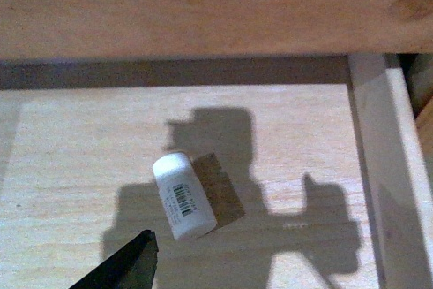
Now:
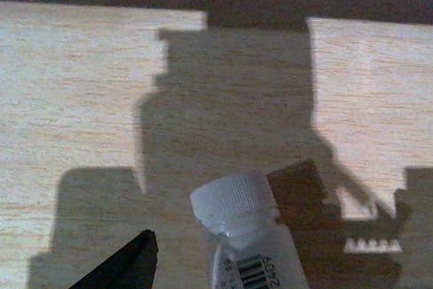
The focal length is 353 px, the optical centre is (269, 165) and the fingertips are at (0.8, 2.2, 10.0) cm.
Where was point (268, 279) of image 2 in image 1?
[185, 192]
